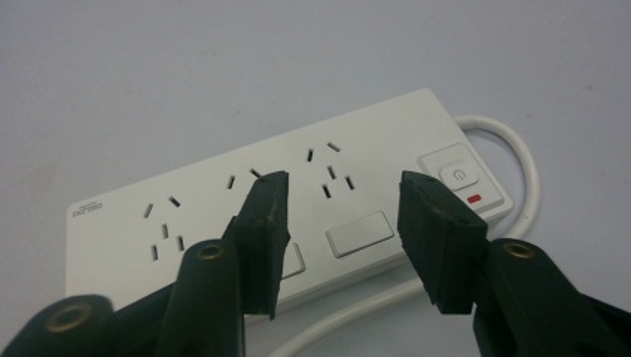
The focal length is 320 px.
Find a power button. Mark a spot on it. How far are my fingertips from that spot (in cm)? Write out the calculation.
Where the fingertips would meet: at (340, 196), depth ≈ 11.2 cm
Power button: at (459, 174), depth ≈ 16.1 cm
Ahead = object depth − fingertip depth = 16.1 − 11.2 = 4.9 cm
Right of the fingertips ≈ 6.3 cm
Down from the fingertips ≈ -0.8 cm
Total distance = √(ahead² + right² + down²) = √(4.9² + 6.3² + (-0.8)²) = 8.0 cm
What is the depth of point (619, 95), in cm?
21.1
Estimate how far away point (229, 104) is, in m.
0.228
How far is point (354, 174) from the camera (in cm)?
16.8
